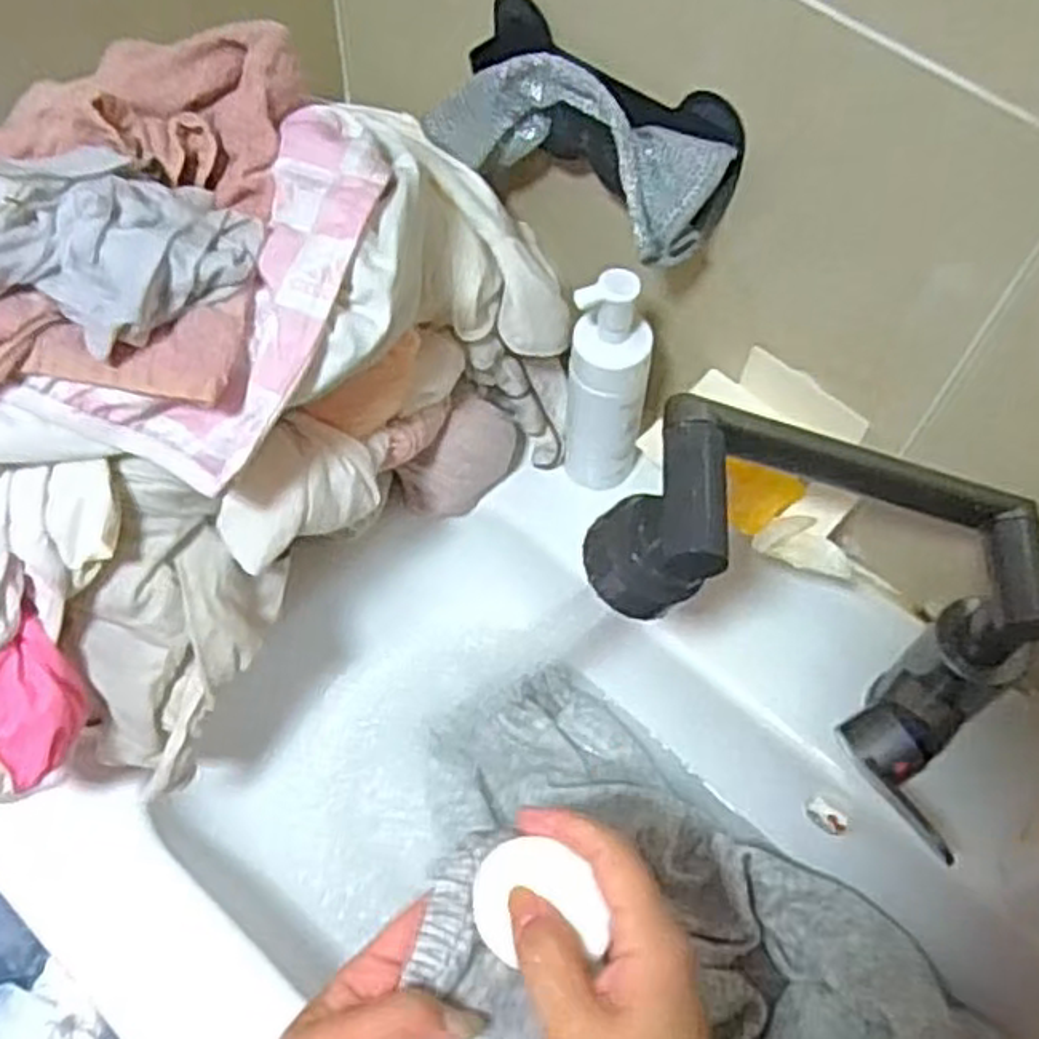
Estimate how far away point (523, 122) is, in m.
0.51
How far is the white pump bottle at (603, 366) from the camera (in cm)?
58.6
